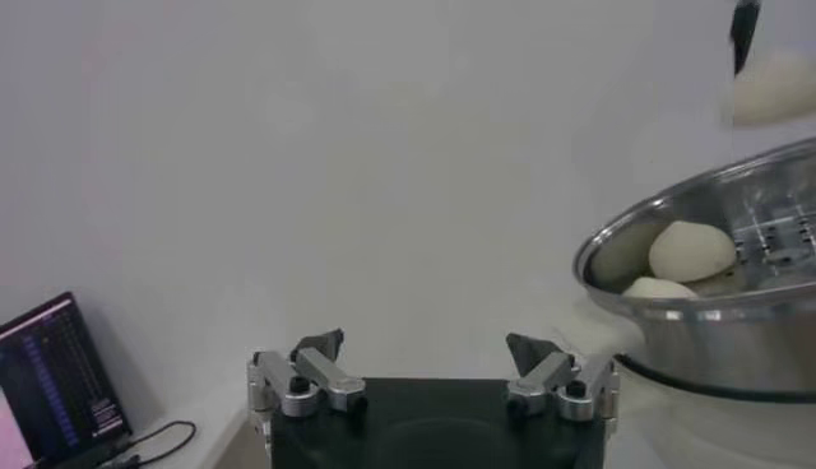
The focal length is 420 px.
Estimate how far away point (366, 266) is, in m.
0.67
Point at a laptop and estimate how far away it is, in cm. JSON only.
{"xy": [64, 421], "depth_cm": 67.1}
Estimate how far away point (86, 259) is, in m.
0.68
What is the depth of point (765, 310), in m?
0.24
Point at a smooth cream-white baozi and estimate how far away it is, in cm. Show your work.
Pixel: (692, 251)
Edges: (692, 223), (692, 281)
Span in pixels = 281 - 223 = 58 px
Actual span ≈ 5.9 cm
Depth = focal length × actual span / span in pixels = 420 × 5.9 / 58 = 42.7 cm
